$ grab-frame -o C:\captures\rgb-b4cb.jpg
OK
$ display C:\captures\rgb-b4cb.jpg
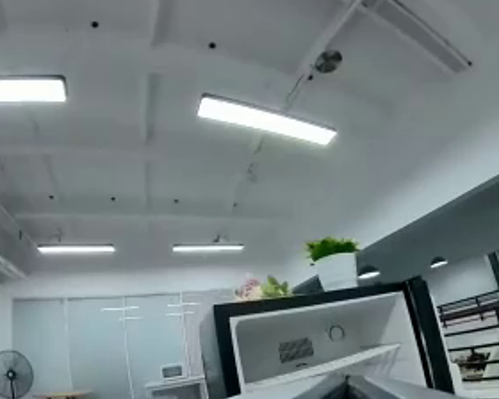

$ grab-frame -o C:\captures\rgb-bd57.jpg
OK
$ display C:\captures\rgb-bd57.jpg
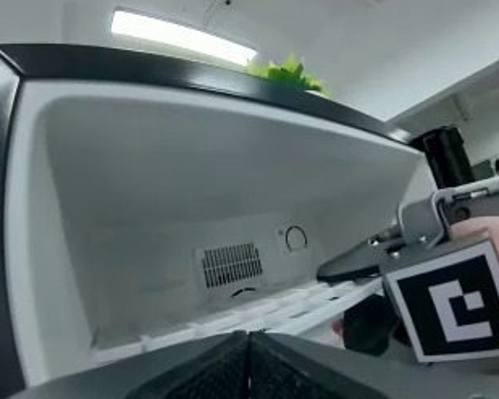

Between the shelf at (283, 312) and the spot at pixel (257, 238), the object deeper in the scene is the spot at pixel (257, 238).
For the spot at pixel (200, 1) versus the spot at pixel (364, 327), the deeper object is the spot at pixel (200, 1).
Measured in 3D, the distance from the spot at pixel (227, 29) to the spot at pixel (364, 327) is 3.14 m.
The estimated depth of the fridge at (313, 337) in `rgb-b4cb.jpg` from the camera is 0.59 m.
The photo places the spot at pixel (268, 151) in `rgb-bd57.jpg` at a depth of 0.16 m.
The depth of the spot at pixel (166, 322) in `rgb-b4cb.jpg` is 4.78 m.
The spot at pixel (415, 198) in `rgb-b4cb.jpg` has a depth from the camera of 2.76 m.
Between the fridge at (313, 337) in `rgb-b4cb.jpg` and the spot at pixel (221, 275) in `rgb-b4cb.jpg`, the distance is 5.13 m.
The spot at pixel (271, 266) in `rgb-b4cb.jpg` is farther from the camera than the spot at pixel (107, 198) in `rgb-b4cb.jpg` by 1.36 m.
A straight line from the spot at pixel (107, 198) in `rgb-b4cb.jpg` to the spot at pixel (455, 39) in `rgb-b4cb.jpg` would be 5.18 m long.
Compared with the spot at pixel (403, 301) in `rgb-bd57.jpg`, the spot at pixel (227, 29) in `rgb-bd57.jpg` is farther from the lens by 2.40 m.
